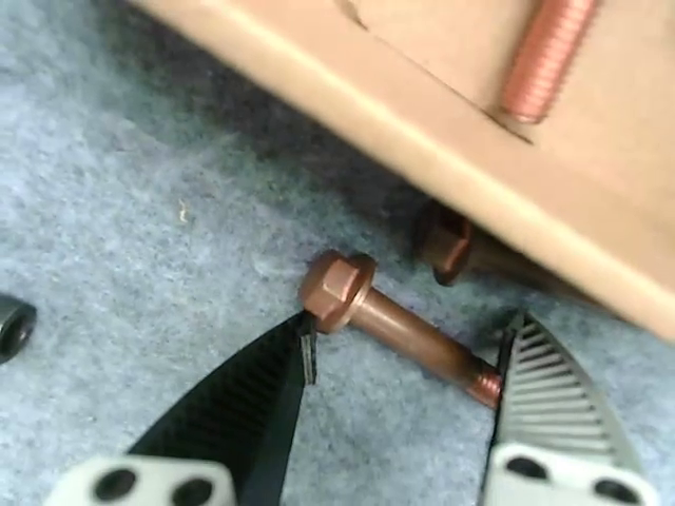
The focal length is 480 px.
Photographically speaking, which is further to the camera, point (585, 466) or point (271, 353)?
point (271, 353)

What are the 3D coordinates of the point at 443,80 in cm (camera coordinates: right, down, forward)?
(1.9, -3.1, 8.7)

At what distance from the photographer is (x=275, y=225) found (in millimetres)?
107

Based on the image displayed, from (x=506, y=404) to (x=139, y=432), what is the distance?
0.114 meters

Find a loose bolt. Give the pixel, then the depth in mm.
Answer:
[396, 328], 108 mm

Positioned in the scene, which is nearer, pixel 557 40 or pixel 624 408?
pixel 557 40

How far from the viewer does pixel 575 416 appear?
83 millimetres

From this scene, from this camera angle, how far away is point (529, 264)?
0.303ft

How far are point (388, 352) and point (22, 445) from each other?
133 millimetres

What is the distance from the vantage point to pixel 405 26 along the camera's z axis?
8.4cm

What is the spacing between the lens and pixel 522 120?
8.4cm

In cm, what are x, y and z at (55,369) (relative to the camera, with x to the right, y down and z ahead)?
(-8.3, 3.4, 14.1)

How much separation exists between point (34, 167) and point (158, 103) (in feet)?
0.120

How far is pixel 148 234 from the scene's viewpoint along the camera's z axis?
11.4cm

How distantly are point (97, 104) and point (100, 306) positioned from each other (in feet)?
0.176

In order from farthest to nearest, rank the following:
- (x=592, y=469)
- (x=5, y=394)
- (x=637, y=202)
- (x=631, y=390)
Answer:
1. (x=5, y=394)
2. (x=631, y=390)
3. (x=637, y=202)
4. (x=592, y=469)

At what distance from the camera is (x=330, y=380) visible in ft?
0.414

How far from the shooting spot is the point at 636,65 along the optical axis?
81mm
